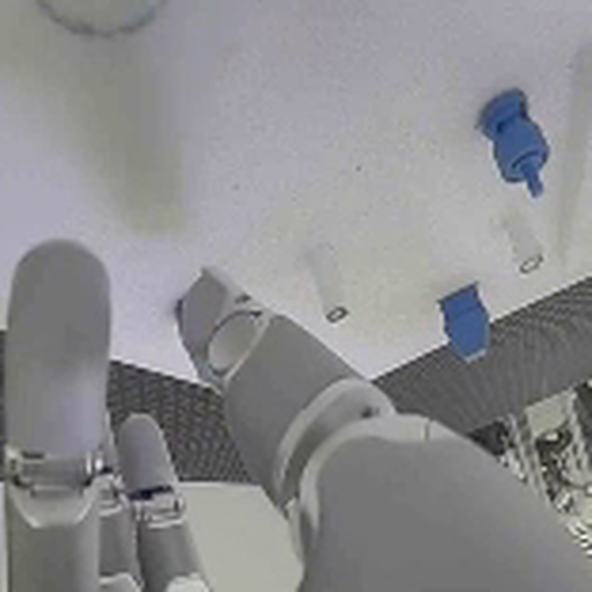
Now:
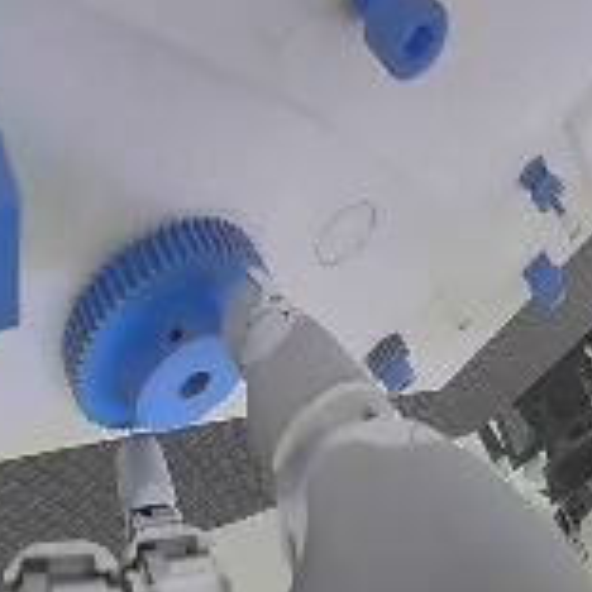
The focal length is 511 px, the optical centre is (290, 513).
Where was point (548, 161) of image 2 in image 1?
[534, 102]
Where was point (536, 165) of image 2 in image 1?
[516, 100]
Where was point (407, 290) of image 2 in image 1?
[257, 219]
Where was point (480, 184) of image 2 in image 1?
[422, 62]
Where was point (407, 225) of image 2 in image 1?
[272, 52]
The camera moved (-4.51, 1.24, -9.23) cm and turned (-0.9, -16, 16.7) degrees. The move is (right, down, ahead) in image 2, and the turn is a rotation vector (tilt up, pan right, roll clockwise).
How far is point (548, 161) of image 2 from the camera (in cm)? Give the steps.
In image 1: (534, 102)
Lens distortion: too large to triangulate
Depth: about 19.0 cm
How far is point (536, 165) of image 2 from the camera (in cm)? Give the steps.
In image 1: (516, 100)
Lens distortion: too large to triangulate
Depth: about 18.3 cm
